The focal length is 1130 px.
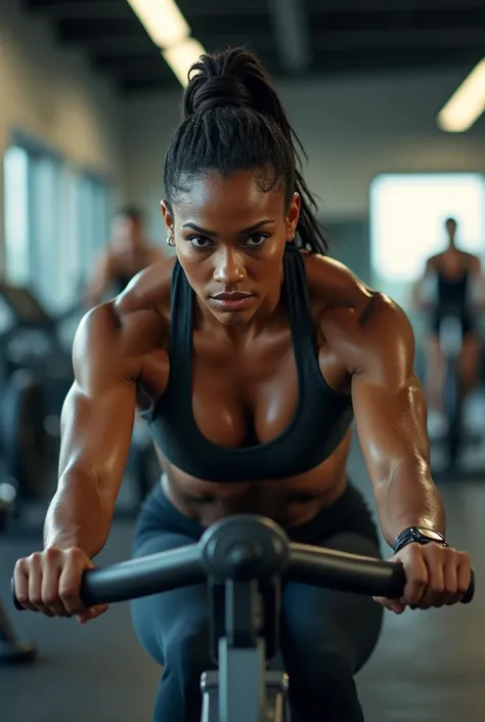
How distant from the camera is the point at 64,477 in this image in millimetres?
1365

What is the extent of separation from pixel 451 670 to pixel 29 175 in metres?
6.56

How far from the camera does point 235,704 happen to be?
92cm

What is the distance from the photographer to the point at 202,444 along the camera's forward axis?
153 cm

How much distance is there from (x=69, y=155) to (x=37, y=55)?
1.16 m

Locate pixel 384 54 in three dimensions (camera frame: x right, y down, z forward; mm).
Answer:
(1335, -2883, 10609)

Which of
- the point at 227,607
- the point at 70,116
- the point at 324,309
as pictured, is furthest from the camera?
the point at 70,116

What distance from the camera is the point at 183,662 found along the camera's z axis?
1.28 m

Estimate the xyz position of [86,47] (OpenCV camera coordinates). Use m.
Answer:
(-1.33, -2.67, 9.59)

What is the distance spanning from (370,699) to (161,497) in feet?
3.49

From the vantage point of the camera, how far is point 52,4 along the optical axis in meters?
7.82

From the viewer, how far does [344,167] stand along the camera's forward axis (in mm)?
11375

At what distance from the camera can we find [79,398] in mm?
1463

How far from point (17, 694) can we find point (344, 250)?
893 cm

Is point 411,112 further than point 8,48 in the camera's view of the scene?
Yes

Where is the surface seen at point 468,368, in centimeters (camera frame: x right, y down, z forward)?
(133, 4, 665)

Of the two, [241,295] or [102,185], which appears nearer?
[241,295]

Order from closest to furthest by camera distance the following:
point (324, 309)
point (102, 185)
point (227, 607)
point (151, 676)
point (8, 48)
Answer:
point (227, 607) < point (324, 309) < point (151, 676) < point (8, 48) < point (102, 185)

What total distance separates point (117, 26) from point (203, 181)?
314 inches

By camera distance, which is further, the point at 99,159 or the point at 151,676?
the point at 99,159

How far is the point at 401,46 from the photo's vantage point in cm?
1003

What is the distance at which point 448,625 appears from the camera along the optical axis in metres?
3.16

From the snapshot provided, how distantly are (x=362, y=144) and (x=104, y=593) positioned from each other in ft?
35.4
